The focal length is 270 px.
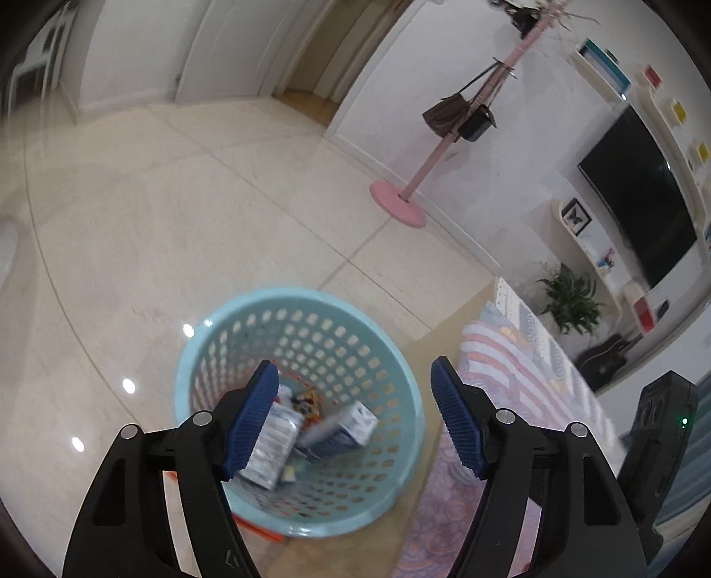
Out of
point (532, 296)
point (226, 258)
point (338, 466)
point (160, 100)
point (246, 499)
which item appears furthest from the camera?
point (532, 296)

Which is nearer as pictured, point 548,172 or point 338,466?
point 338,466

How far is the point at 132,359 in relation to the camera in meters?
0.415

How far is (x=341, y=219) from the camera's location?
109.3 centimetres

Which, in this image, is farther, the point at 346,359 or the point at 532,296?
the point at 532,296

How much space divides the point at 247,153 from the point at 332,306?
1089 mm

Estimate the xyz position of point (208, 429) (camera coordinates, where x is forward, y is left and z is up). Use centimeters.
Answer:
(6.5, 4.4, -4.0)

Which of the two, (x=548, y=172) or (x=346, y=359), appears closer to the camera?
(x=346, y=359)

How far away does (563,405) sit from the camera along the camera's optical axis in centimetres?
37.4

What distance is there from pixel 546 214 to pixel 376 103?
48.65 inches

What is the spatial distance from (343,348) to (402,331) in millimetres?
535

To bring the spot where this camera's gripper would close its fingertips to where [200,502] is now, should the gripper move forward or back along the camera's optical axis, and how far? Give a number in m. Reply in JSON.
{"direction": "back", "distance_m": 0.089}

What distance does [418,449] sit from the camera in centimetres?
26.2

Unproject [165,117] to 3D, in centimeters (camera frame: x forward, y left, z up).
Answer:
(93.1, 98.9, 91.4)

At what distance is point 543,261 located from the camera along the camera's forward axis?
145.6 centimetres

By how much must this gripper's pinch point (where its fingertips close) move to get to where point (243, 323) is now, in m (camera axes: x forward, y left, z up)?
(0.162, 0.128, 0.002)

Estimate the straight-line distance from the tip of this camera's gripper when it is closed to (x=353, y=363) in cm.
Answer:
25.4

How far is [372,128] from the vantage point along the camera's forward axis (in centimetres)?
148.5

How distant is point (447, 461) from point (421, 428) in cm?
6.9

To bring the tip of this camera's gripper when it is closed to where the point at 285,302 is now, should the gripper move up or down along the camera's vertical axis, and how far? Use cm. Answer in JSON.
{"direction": "up", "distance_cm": 2.5}

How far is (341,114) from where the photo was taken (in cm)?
150.3

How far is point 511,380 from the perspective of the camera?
1.042 ft

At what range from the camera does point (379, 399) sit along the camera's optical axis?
0.350m

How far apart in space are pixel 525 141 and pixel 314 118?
1542mm

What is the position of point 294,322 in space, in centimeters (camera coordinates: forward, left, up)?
(34.6, 7.9, -3.6)

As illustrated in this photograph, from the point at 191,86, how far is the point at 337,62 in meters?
1.951

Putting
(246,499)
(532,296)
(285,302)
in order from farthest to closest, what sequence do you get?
(532,296) > (285,302) > (246,499)
